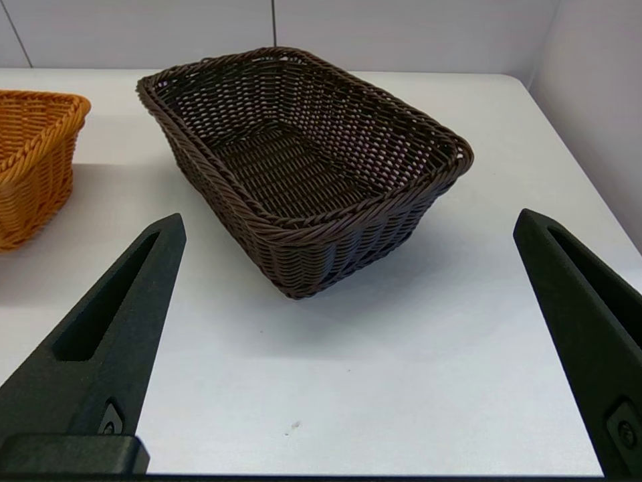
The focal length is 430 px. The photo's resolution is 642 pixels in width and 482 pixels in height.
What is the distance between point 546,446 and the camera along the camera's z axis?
25.8 cm

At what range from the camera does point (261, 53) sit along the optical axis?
478mm

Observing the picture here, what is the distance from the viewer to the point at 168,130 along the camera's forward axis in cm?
34.8

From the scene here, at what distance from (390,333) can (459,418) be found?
0.072m

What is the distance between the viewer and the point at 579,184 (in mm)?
450

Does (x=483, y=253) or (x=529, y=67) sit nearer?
(x=483, y=253)

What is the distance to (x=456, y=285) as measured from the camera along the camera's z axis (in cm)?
34.9

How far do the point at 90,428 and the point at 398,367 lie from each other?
9.89 inches

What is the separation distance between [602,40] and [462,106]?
0.160m

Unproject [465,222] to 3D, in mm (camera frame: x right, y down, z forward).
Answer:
(134, -17, 404)

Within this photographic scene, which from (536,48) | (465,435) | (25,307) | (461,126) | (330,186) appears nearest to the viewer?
(465,435)

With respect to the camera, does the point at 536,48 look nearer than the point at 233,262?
No

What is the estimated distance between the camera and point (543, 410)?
0.274 meters

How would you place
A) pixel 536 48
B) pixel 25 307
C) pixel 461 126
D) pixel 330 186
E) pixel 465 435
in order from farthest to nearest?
pixel 536 48, pixel 461 126, pixel 330 186, pixel 25 307, pixel 465 435

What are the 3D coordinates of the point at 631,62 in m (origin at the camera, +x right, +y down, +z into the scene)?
(0.314, -0.180, 0.443)

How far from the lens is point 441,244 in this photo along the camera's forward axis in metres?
0.383

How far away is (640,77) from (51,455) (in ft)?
1.781

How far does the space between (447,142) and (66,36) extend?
585 millimetres

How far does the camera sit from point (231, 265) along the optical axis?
362 mm

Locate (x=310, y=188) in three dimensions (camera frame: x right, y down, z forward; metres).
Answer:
(-0.011, -0.052, 0.429)

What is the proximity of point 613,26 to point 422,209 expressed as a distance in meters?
0.345

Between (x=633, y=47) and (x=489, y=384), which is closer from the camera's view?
(x=489, y=384)

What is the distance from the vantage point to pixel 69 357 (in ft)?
0.257
